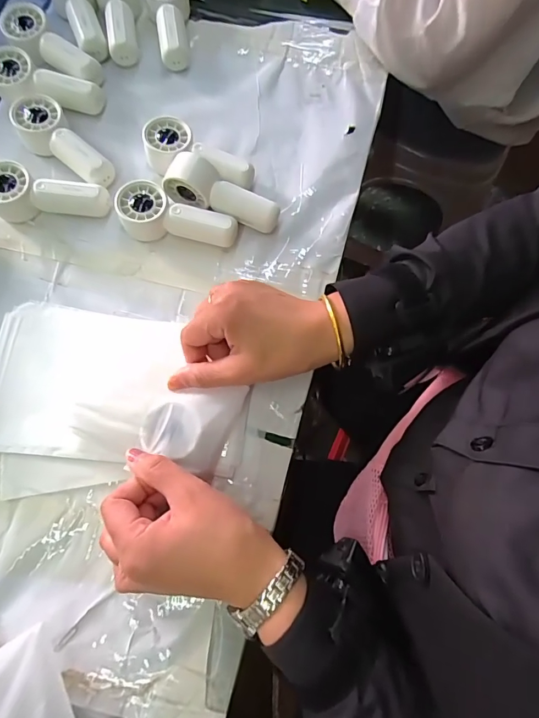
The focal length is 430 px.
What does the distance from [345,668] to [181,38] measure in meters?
0.58

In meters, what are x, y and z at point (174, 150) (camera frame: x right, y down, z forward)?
(-0.092, -0.201, 0.403)

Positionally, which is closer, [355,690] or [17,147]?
[355,690]

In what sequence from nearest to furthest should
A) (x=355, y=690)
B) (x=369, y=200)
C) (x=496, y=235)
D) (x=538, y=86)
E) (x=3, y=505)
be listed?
(x=355, y=690) < (x=496, y=235) < (x=3, y=505) < (x=538, y=86) < (x=369, y=200)

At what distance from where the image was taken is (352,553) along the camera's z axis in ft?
1.07

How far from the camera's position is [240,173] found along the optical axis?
40.3 cm

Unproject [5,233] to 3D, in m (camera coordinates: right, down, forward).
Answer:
(-0.255, -0.122, 0.412)

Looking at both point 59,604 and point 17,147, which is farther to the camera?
point 17,147

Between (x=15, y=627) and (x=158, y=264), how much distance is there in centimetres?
31.3

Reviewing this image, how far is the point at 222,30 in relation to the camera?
0.48m

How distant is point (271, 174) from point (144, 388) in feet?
0.83

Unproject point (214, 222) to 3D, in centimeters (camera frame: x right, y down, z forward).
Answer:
(-5.1, -12.7, 39.0)

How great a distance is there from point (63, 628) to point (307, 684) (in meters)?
0.19

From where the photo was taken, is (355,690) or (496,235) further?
(496,235)

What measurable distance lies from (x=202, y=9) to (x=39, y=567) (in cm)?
59.4

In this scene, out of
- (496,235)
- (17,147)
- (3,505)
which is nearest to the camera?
(496,235)

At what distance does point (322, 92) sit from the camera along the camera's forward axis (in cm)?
45.9

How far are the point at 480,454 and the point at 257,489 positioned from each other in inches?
7.63

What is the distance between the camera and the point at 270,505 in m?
0.36

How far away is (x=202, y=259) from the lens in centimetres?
40.9

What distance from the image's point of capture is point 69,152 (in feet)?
1.33

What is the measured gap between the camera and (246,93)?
0.46 meters

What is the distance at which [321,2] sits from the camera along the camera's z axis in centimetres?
48.8
